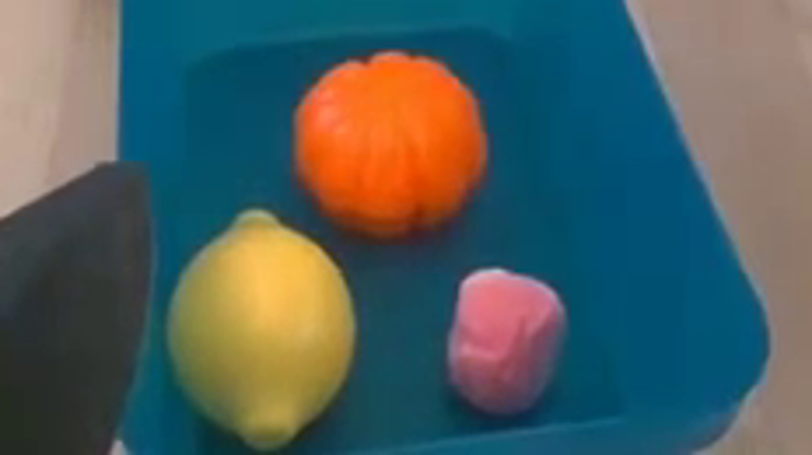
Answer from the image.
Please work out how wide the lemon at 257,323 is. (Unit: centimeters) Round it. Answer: About 5 cm
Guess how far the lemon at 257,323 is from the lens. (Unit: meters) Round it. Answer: About 0.25 m
